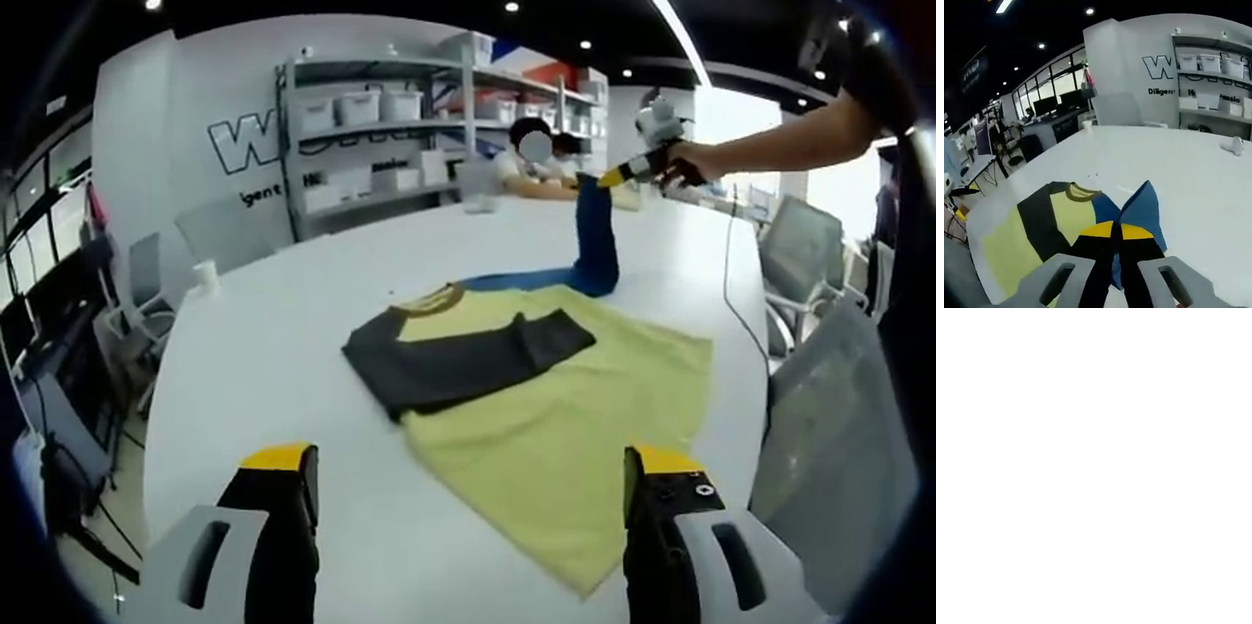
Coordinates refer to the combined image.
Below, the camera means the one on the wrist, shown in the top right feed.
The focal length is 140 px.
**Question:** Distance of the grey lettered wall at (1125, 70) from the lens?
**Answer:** roughly 2124 mm

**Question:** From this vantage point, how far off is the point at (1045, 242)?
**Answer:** roughly 278 mm

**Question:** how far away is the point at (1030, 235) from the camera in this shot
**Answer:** roughly 300 mm

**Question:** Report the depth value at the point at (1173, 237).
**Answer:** roughly 226 mm

